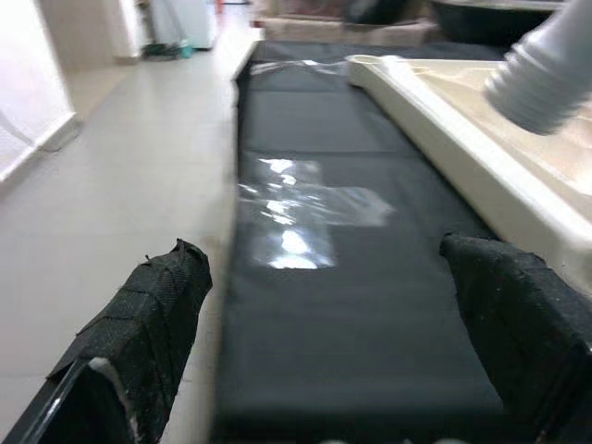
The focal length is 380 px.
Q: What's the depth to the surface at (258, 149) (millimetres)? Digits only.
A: 388
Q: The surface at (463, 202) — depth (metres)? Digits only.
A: 0.324
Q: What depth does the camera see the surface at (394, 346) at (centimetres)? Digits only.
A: 19.6
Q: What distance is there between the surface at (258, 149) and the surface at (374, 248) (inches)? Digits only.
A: 7.2
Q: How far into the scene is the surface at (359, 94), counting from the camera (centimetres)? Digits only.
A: 54.5
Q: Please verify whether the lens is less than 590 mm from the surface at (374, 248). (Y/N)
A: Y
